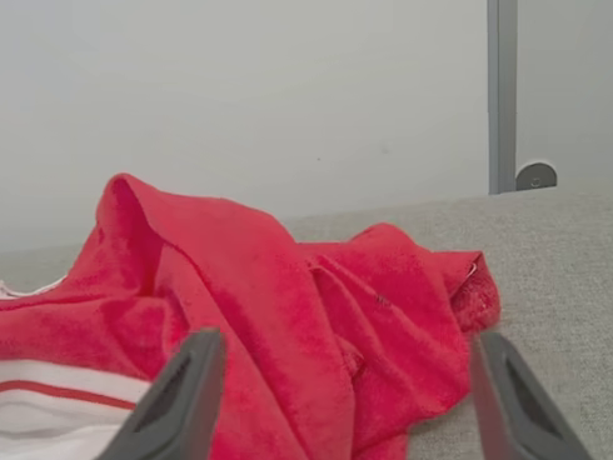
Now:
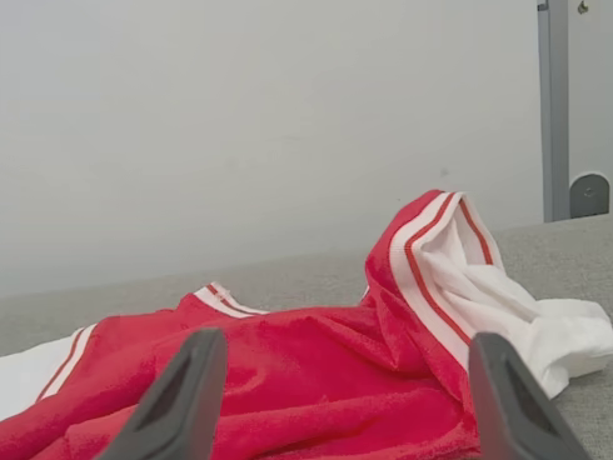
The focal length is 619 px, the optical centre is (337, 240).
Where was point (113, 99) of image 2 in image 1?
[13, 48]
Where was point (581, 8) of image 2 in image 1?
out of view
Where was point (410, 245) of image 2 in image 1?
moved
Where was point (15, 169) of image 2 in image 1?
out of view
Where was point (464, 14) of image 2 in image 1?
out of view
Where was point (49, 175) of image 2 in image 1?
out of view
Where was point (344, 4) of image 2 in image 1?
out of view
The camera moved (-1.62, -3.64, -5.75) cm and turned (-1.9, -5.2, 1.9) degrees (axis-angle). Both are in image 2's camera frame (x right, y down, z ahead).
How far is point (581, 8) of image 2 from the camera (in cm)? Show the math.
Match in image 1: out of view, so can't triangulate
Estimated depth: about 57.6 cm
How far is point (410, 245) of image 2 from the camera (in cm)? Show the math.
Match in image 1: it moved, so can't triangulate
Estimated depth: about 29.4 cm
